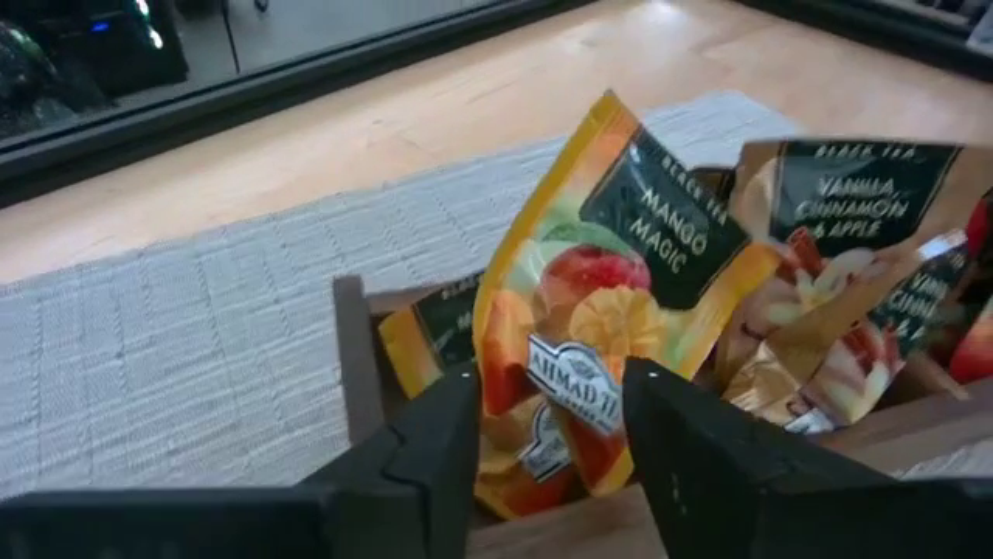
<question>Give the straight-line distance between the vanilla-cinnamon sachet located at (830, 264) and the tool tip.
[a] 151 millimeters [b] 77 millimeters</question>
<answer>[b]</answer>
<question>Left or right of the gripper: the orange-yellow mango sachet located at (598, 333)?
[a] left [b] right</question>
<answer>[b]</answer>
